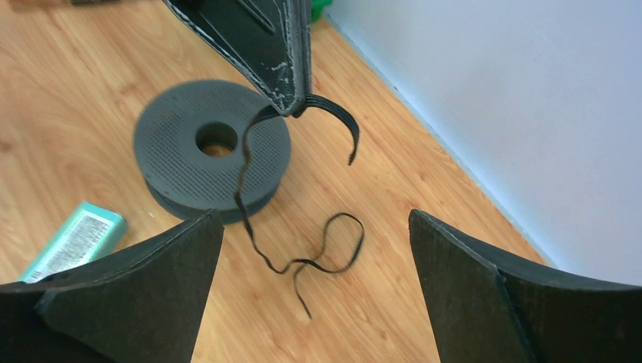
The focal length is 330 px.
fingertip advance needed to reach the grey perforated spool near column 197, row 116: 25.9 cm.
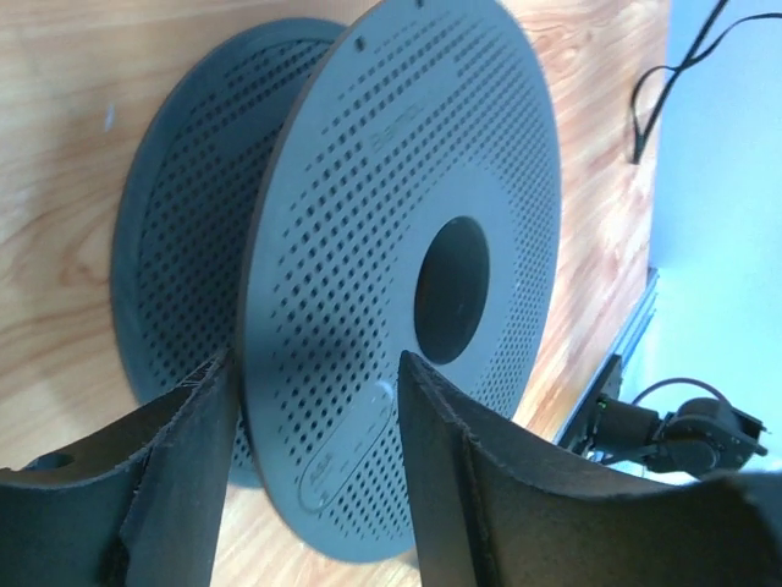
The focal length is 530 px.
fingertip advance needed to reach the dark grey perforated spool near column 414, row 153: 5.1 cm.
